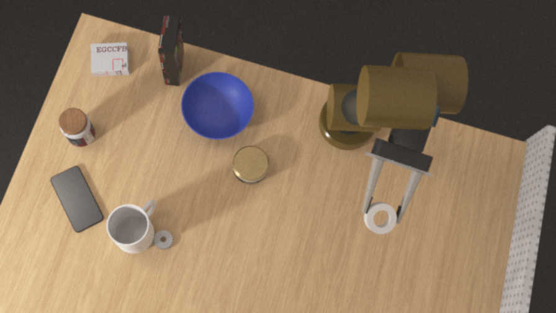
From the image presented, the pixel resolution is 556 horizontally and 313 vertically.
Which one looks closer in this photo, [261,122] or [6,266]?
[6,266]

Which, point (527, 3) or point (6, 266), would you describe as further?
point (527, 3)

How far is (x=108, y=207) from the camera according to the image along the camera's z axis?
1.442 meters

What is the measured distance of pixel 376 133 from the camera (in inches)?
60.98

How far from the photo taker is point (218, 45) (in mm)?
2279

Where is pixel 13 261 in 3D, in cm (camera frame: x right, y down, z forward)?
(-57.5, 22.9, 139.1)

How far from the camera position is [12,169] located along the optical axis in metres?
2.088

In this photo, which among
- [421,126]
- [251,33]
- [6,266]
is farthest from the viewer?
[251,33]

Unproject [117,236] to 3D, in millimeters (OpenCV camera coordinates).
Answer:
(-356, 178, 1421)

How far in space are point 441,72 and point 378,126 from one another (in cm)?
14.5

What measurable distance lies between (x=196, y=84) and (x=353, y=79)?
91.3 cm

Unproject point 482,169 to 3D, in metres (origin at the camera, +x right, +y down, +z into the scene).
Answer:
(0.494, 0.031, 1.545)

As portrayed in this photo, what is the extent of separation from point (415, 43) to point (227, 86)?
1060mm

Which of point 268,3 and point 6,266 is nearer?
point 6,266

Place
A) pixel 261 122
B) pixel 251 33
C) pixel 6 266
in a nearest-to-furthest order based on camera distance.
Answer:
pixel 6 266 → pixel 261 122 → pixel 251 33

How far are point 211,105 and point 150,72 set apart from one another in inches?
6.65

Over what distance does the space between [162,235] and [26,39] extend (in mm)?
1163

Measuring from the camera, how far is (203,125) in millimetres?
1510

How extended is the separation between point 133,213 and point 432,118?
0.703 m

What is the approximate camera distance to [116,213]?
1356 mm

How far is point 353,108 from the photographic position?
126.6 centimetres

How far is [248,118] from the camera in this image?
1.487 meters

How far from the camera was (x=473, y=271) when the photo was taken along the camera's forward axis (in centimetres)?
147.0
